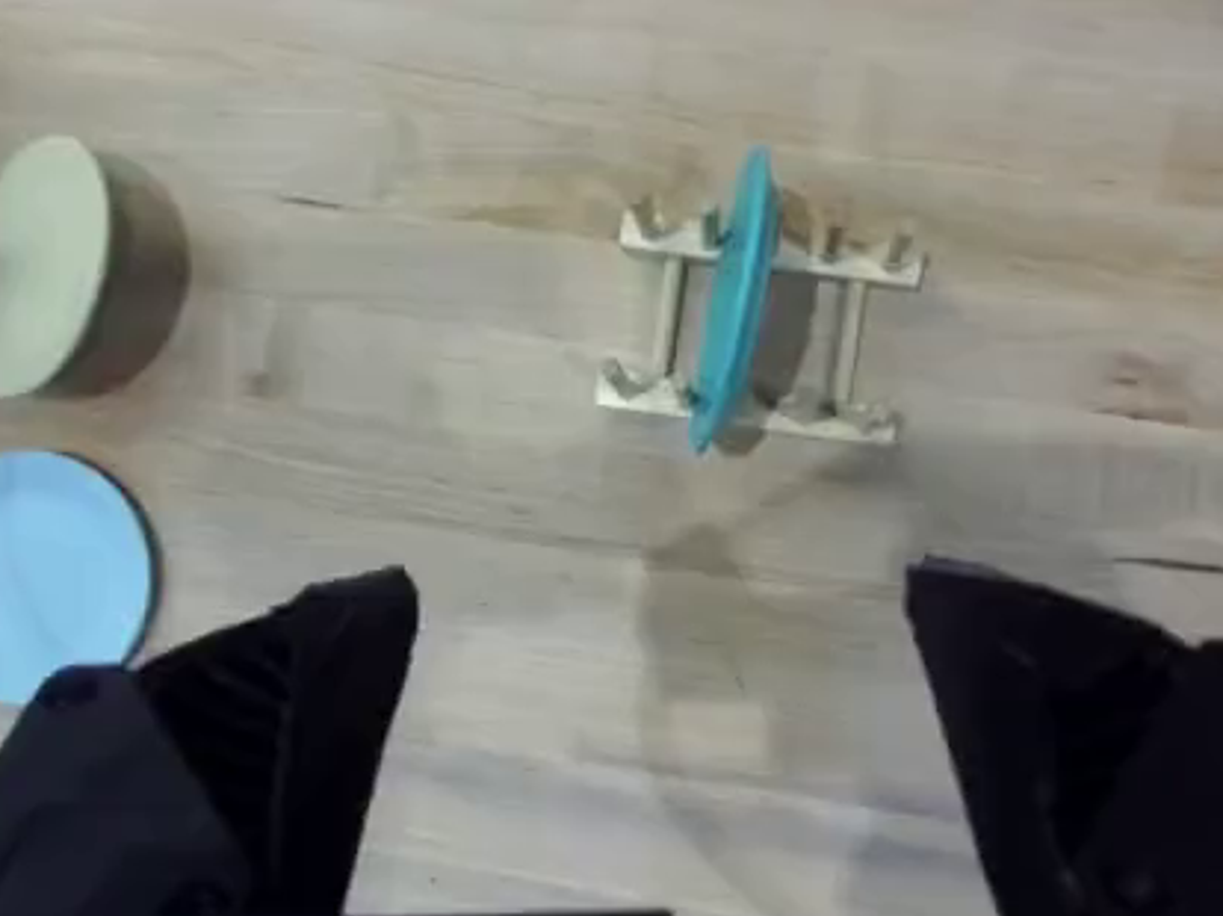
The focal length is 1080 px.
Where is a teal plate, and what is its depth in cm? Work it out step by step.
Location: (737, 305)
Edges: (708, 447), (767, 151)
Size in pixels = √((767 - 708)² + (447 - 151)²) = 302 px
Real size ≈ 10.4 cm
Depth = focal length × real size / size in pixels = 1080 × 10.4 / 302 = 37.2 cm
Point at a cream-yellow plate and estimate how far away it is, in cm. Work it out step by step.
Location: (33, 282)
Edges: (3, 394), (70, 139)
Size in pixels = √((70 - 3)² + (394 - 139)²) = 264 px
Real size ≈ 11.8 cm
Depth = focal length × real size / size in pixels = 1080 × 11.8 / 264 = 48.3 cm
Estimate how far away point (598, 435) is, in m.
0.47
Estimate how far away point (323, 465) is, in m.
0.48
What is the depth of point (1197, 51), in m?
0.45
